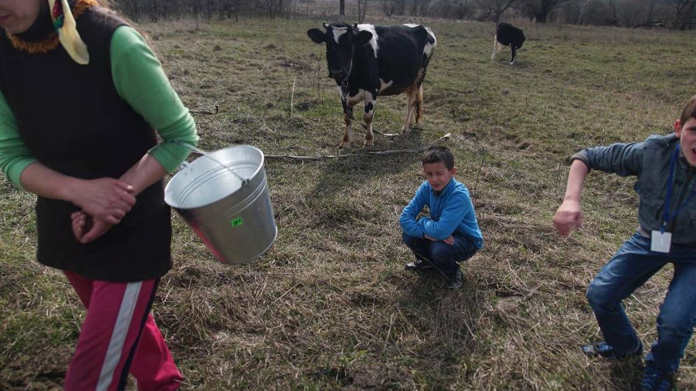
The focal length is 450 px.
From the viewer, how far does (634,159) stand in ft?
6.75

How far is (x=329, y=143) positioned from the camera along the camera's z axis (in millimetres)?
5824

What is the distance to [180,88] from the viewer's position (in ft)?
26.5

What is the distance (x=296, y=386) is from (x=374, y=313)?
2.17ft

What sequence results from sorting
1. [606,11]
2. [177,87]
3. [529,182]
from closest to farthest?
[529,182] → [177,87] → [606,11]

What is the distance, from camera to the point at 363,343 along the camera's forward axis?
239 cm

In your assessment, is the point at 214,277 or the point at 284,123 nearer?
the point at 214,277

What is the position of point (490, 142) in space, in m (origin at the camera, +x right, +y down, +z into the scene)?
(1.97, -0.73, 6.21)

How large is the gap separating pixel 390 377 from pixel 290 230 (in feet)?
5.41

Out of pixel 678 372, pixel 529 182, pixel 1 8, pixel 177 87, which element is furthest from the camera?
pixel 177 87

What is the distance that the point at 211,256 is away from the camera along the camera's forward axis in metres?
3.12

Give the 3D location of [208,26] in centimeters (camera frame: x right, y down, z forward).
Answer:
(-585, -711, 1895)

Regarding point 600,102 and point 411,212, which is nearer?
point 411,212

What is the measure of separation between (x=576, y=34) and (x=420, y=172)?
19.6m

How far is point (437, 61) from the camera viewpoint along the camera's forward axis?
1328 cm

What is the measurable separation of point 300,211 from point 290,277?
1.02 meters

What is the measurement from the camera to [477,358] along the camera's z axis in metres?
2.30

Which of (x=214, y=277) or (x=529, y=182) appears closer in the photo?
(x=214, y=277)

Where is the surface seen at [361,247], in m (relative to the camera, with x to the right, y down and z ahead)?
(0.10, 0.39, 3.40)

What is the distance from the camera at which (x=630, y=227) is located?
3.84 meters

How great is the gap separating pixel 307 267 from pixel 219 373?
40.0 inches

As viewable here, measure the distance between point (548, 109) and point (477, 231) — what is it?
5.96 metres

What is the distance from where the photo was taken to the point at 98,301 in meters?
1.34
